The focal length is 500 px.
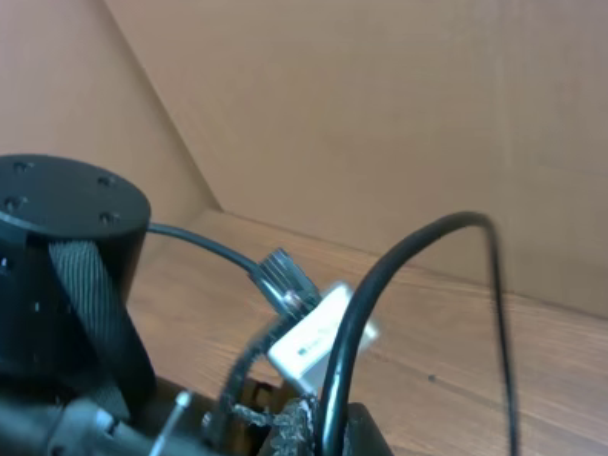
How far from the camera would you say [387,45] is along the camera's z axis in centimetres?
55.1

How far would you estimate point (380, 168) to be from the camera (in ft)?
2.281

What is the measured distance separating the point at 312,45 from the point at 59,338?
530 millimetres

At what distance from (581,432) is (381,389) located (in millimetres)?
242

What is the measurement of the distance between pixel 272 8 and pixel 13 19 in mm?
501

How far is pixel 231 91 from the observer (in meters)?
0.807

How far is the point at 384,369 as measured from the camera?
675mm

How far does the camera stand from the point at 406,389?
2.100 feet

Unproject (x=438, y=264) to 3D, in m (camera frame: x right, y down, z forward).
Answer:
(0.207, 0.057, 0.755)

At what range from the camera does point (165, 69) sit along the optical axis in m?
0.895

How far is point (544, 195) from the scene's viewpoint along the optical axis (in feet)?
1.788

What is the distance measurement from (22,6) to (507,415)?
967 millimetres

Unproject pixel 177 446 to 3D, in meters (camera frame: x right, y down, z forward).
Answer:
(-0.048, 0.083, 0.189)

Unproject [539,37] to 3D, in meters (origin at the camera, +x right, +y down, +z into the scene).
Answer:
(0.212, -0.171, 0.436)

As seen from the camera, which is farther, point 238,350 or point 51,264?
point 238,350

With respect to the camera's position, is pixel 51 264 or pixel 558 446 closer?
pixel 51 264

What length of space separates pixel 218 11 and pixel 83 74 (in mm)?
384

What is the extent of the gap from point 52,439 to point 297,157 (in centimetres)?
65.7

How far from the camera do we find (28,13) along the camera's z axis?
872mm

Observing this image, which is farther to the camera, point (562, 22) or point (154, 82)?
point (154, 82)

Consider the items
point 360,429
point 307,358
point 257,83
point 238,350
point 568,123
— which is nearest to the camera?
point 360,429

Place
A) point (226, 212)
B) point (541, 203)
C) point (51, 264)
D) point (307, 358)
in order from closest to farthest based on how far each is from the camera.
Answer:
1. point (51, 264)
2. point (307, 358)
3. point (541, 203)
4. point (226, 212)

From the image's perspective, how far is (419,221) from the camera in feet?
2.356
